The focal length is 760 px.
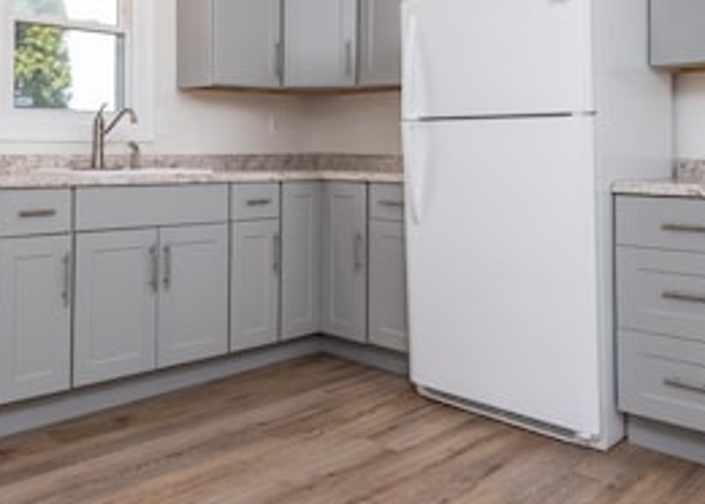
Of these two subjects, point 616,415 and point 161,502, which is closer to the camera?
point 161,502

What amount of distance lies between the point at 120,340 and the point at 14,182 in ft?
2.56

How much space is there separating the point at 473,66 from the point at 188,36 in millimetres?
1548

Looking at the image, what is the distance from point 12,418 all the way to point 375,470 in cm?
131

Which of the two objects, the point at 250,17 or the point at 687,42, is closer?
the point at 687,42

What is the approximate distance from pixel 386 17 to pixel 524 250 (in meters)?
1.50

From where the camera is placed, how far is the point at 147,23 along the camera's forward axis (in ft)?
11.9

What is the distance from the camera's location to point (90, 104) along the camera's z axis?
11.5 feet

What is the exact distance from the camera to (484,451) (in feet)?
9.42

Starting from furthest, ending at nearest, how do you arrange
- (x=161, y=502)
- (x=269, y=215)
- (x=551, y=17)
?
(x=269, y=215) > (x=551, y=17) > (x=161, y=502)

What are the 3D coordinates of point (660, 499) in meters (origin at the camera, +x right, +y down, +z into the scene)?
(0.88, 0.71, 2.58)

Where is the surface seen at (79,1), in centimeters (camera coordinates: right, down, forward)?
(-133, -122, 343)

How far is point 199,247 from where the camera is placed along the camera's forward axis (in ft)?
10.6

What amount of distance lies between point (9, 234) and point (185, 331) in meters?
0.92

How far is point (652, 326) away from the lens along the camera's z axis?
2.87 m

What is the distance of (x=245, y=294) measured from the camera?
3.47m

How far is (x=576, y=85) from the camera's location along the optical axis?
273 cm

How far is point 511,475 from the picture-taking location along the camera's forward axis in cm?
268

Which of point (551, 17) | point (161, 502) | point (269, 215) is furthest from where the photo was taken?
point (269, 215)

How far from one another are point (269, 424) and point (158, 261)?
77 cm

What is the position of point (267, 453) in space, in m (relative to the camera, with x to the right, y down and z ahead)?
(-0.31, 0.67, 2.69)

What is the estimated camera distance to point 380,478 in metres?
2.58

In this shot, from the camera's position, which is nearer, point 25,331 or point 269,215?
point 25,331
